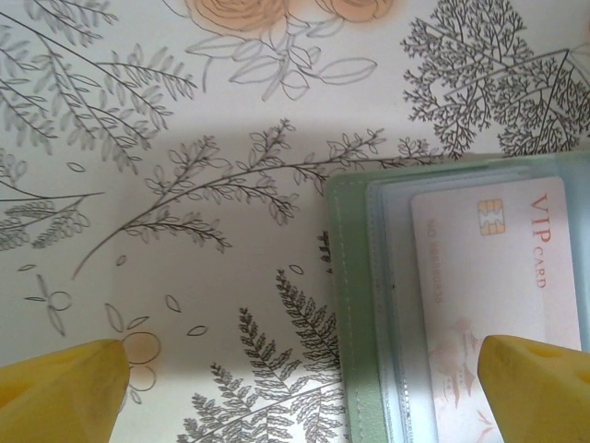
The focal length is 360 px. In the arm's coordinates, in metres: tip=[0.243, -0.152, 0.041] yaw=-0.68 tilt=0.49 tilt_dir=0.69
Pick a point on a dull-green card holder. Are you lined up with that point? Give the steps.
Dull-green card holder: pixel (373, 368)
Where the gripper would land: (295, 324)
Error right in the image: about 0.025 m
Error up in the image: about -0.013 m
Image right, in the arm's axes = (cos(yaw), sin(yaw)) = (cos(-0.68), sin(-0.68)) = (0.778, -0.629)
Image up, in the arm's axes = (-sin(yaw), cos(yaw)) = (0.629, 0.778)
Move = error right * image right + error up * image up = 0.025 * (0.778, -0.629) + (-0.013) * (0.629, 0.778) = (0.011, -0.026) m
Goal = tip + move = (0.243, -0.152) + (0.011, -0.026) = (0.254, -0.178) m
Distance to move = sqrt(0.011^2 + (-0.026)^2) = 0.028 m
Lined up (within 0.02 m)? 0.028 >= 0.02, so no
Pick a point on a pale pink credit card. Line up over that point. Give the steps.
Pale pink credit card: pixel (494, 249)
Where the gripper would land: (295, 324)
Error right in the image: about 0.067 m
Error up in the image: about 0.024 m
Image right, in the arm's axes = (cos(yaw), sin(yaw)) = (cos(-0.68), sin(-0.68)) = (0.778, -0.629)
Image up, in the arm's axes = (-sin(yaw), cos(yaw)) = (0.629, 0.778)
Move = error right * image right + error up * image up = 0.067 * (0.778, -0.629) + 0.024 * (0.629, 0.778) = (0.067, -0.023) m
Goal = tip + move = (0.243, -0.152) + (0.067, -0.023) = (0.310, -0.175) m
Distance to move = sqrt(0.067^2 + (-0.023)^2) = 0.071 m
Lined up to begin with (within 0.02 m)? 0.071 >= 0.02, so no
